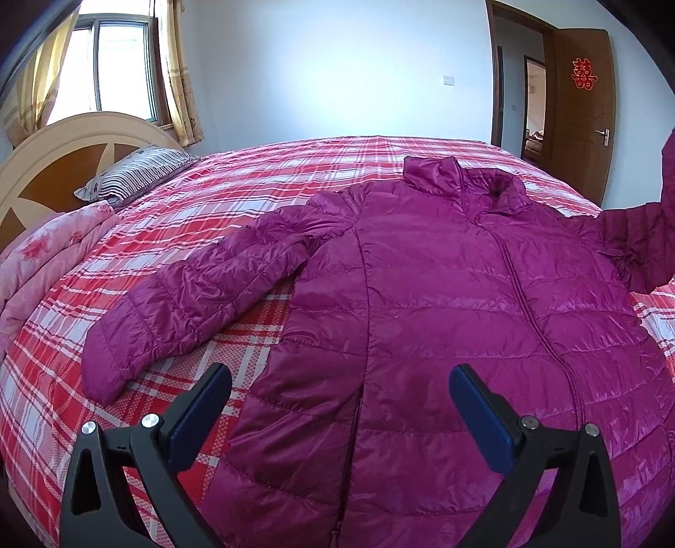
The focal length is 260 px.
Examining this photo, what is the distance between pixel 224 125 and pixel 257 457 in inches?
98.11

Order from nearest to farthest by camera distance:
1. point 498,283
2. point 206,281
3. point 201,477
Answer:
1. point 201,477
2. point 498,283
3. point 206,281

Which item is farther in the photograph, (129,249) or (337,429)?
(129,249)

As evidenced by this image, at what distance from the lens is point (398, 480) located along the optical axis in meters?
0.103

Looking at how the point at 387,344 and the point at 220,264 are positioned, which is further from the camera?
the point at 220,264

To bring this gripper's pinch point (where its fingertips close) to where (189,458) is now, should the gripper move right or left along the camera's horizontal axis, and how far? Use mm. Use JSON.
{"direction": "left", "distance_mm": 50}

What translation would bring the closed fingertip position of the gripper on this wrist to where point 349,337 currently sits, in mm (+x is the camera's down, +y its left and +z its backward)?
(-3, -7, -43)

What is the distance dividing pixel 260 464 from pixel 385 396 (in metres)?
0.081

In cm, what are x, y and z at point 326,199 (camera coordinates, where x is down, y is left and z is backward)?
(-12.9, 2.0, -35.1)

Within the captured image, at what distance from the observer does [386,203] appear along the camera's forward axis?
0.331 meters

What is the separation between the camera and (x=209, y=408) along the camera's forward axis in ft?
0.274

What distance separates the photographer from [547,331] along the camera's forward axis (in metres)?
0.157

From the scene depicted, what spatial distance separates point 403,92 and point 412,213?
2.028m

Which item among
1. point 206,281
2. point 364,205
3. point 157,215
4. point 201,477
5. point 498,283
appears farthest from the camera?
point 157,215

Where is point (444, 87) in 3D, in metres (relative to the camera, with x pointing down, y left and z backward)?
(-1.669, -0.857, -1.518)

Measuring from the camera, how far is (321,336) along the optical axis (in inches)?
6.85

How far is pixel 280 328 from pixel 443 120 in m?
2.288

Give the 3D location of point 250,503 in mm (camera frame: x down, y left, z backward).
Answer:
(110, 46, -95)

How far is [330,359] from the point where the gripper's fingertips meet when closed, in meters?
0.031

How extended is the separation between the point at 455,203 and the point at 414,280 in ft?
0.672

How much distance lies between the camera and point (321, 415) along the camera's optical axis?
0.133 metres

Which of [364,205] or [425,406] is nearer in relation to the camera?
[425,406]

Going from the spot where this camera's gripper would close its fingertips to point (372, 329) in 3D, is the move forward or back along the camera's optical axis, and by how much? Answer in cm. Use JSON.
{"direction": "forward", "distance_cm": 4.7}

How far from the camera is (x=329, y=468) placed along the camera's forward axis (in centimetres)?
11.2

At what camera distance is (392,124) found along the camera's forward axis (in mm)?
1789

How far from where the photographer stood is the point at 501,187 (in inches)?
14.13

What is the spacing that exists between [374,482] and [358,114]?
88.84 inches
